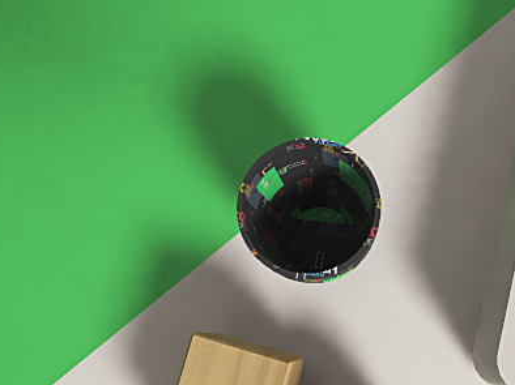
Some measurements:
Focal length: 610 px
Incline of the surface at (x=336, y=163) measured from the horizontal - 87°
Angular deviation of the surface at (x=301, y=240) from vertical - 90°
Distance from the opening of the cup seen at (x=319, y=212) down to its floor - 3 in
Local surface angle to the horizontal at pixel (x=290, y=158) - 88°
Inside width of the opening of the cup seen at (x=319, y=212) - 2 in
